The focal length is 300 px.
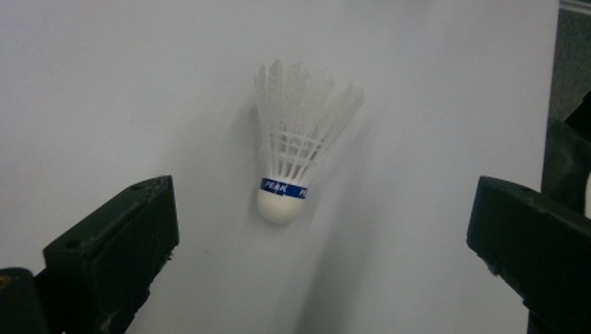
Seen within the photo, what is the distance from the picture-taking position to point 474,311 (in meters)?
0.158

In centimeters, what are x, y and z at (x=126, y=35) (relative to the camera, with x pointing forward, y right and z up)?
(24.1, -13.6, 10.6)

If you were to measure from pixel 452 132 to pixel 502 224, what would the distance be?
0.430 feet

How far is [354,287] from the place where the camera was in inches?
6.51

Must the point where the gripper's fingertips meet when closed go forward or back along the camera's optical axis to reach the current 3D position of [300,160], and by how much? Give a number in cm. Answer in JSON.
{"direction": "forward", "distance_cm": 4.4}

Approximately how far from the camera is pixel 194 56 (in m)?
0.229

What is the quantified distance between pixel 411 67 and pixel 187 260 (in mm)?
195

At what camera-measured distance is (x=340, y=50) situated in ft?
0.729

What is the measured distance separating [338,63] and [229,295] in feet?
0.555

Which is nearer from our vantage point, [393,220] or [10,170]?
[393,220]

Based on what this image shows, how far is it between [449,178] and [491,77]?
0.272 feet

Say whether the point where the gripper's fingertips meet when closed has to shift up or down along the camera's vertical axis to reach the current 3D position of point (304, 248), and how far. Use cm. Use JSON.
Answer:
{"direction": "down", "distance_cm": 3.9}

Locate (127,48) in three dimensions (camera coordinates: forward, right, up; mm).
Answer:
(236, -132, 94)

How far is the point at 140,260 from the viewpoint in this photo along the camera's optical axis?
69 millimetres

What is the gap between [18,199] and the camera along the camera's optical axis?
19.6 centimetres

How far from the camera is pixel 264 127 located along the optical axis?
167mm

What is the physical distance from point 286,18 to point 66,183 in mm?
196

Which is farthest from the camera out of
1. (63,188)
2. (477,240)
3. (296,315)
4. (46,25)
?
(46,25)

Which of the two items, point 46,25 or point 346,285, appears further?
point 46,25

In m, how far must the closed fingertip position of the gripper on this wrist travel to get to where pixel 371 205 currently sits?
0.077

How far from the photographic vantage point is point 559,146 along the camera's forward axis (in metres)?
0.304

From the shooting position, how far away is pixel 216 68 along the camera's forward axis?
0.733ft

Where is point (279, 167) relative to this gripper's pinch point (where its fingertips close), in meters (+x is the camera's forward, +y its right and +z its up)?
(0.046, -0.018, 0.007)

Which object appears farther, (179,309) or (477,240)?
(179,309)

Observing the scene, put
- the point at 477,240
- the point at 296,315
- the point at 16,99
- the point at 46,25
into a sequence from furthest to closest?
the point at 46,25, the point at 16,99, the point at 296,315, the point at 477,240

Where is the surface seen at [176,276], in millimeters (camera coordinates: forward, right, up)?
(173, -68, -63)

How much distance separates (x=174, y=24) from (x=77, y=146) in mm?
119
